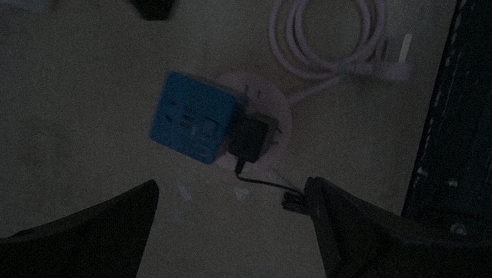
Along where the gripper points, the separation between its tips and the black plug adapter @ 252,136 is 54 millimetres.
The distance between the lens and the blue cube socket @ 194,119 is 193 millimetres.
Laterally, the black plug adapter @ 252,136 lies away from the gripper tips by 10 millimetres right.
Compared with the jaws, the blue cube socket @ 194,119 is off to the left.
